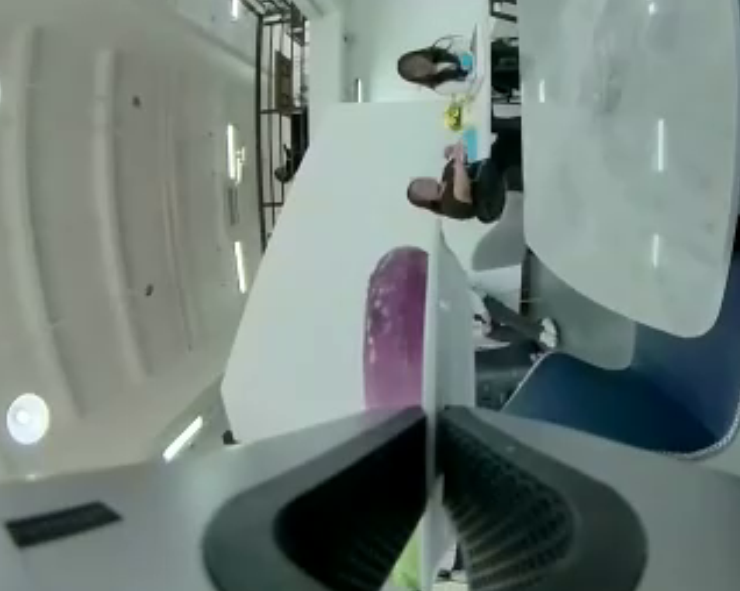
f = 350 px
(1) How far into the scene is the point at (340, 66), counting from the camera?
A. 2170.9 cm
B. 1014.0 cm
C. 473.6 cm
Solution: C
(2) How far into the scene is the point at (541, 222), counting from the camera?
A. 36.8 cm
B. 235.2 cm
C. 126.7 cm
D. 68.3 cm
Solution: D
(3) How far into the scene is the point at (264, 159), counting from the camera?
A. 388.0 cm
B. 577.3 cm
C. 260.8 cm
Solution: B
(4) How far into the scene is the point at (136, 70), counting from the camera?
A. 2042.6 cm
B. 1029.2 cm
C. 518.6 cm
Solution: C
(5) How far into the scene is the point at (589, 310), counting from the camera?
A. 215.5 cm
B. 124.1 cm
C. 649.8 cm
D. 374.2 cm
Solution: A
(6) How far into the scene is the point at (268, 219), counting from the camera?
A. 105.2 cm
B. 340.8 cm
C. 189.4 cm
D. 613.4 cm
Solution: D
